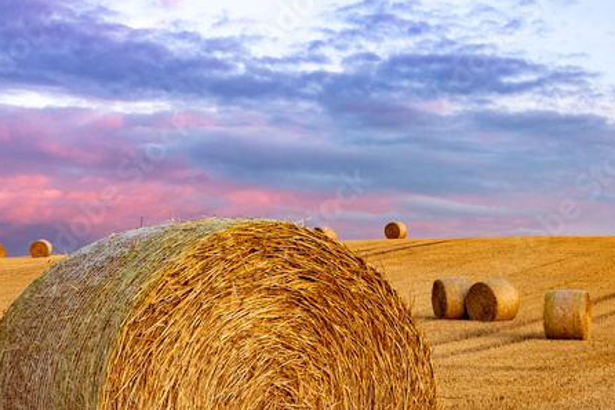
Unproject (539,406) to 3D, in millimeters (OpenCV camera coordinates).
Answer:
(2962, 2576, 12722)

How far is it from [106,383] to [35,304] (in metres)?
0.97

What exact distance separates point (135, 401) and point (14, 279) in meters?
32.4

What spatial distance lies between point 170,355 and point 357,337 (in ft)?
3.80

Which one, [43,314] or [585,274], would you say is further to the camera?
[585,274]

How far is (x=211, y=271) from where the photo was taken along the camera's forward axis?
17.8ft

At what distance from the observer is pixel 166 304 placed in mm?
5311

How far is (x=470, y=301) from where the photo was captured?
25637mm

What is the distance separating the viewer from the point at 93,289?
5495 mm

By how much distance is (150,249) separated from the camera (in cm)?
553

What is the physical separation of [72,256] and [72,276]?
0.32 metres

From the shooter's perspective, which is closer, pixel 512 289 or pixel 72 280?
pixel 72 280

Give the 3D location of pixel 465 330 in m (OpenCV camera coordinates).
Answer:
(3.65, 2.91, 23.27)

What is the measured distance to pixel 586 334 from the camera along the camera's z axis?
70.0 ft

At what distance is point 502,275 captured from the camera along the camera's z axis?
34164mm

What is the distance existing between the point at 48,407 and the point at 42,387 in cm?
13

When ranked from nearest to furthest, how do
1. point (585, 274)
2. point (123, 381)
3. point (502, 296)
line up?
point (123, 381), point (502, 296), point (585, 274)

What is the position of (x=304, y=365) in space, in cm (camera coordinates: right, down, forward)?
(-2, 90, 573)

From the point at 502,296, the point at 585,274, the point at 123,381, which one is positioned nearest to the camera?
the point at 123,381

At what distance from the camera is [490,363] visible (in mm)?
17657

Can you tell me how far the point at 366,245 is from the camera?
45072 millimetres

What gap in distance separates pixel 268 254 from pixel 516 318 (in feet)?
68.3
